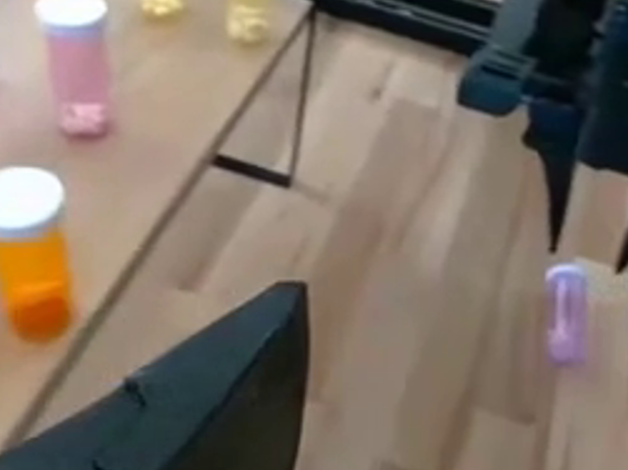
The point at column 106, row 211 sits 34.6 cm from the camera.
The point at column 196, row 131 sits 38.6 cm from the camera.
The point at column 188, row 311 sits 50.0 cm from the camera.
